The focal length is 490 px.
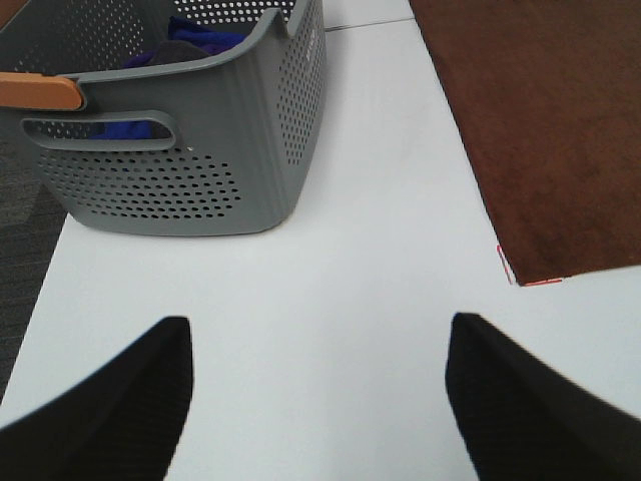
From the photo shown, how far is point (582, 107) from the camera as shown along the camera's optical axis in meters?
0.523

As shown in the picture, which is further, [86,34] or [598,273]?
[86,34]

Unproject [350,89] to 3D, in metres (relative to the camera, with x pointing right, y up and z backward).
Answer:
(0.038, 0.155, -0.595)

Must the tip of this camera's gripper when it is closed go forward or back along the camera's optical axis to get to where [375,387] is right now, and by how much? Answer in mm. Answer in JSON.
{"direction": "forward", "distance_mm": 241}

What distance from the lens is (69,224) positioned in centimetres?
50.6

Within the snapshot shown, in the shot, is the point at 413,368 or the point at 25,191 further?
the point at 25,191

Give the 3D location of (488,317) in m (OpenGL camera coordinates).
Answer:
(0.132, -0.077, -0.387)

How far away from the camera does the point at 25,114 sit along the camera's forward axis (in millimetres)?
360

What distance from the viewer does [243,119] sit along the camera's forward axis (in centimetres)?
35.6

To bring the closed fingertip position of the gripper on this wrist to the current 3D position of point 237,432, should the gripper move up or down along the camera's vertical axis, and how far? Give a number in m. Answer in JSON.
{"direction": "down", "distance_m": 0.120}

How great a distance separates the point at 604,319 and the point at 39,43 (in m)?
0.523

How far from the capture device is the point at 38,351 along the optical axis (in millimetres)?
417

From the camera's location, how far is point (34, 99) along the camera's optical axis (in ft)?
1.101

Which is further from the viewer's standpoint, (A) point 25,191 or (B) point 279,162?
(A) point 25,191

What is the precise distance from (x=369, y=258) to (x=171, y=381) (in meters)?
0.340

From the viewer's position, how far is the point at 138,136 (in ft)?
1.278

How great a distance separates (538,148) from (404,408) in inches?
11.54

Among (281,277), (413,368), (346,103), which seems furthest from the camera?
(346,103)

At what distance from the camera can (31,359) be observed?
413 millimetres

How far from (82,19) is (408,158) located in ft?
1.175

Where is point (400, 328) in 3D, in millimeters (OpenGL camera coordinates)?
(64, -86, -389)

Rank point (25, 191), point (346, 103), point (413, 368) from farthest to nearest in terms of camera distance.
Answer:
point (25, 191) → point (346, 103) → point (413, 368)

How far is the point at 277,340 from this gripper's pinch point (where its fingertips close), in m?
0.284

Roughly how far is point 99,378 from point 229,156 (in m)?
0.302

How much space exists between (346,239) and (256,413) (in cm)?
16.7

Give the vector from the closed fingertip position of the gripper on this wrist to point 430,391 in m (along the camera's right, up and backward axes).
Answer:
(0.080, -0.092, -0.235)

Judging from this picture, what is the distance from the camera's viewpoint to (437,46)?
2.056ft
